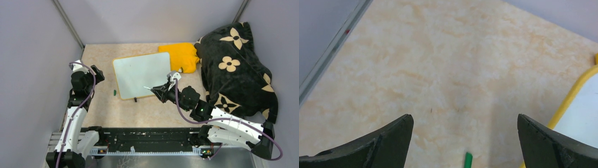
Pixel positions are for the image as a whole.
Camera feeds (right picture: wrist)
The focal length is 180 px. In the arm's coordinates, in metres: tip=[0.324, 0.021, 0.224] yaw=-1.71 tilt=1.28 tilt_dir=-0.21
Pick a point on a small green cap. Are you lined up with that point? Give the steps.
Small green cap: pixel (467, 164)
Spot straight below the gripper: (437, 149)
Error right in the image ≈ 0.058 m
Error up in the image ≈ -0.026 m
Image right, in the arm's axes = (cos(yaw), sin(yaw)) = (cos(-1.71), sin(-1.71)) = (-0.139, -0.990)
Image up, in the arm's axes = (-sin(yaw), cos(yaw)) = (0.990, -0.139)
Move = error right * image right + error up * image up = 0.058 * (-0.139, -0.990) + (-0.026) * (0.990, -0.139) = (-0.034, -0.054) m
Target = tip + move = (0.324, 0.021) + (-0.034, -0.054) = (0.290, -0.033) m
Length of the move = sqrt((-0.034)^2 + (-0.054)^2) = 0.064 m
Lined up (within 0.02 m)? 0.064 >= 0.02, so no
